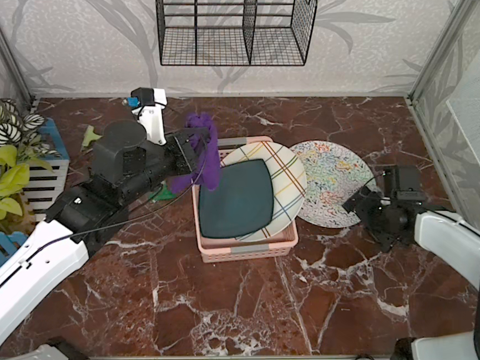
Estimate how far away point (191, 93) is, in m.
1.260
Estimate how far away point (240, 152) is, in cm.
103.7
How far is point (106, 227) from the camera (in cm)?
49.0
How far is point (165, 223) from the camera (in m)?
0.971
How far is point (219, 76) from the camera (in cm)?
122.2
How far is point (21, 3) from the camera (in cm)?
103.3
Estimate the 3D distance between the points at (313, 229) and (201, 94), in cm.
53.3
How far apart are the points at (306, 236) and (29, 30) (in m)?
0.880
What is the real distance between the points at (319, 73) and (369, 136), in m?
0.236
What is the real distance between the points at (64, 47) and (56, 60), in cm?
5.8
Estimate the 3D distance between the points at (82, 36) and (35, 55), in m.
0.162
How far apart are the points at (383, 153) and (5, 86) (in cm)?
106.5
